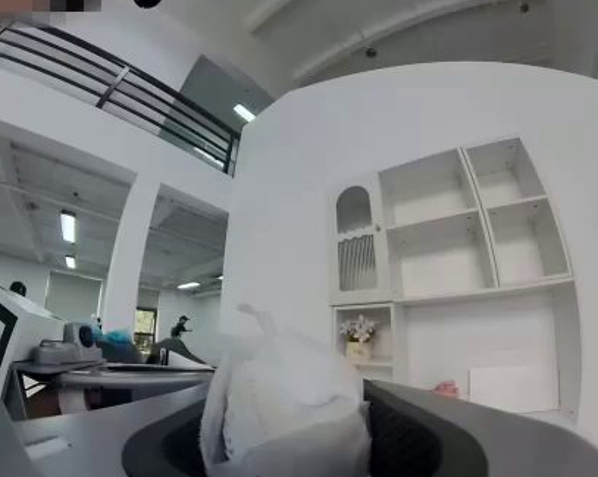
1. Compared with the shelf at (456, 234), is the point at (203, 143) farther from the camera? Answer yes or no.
yes
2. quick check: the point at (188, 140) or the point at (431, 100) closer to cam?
point at (431, 100)
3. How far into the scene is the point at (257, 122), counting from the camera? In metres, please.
2.69
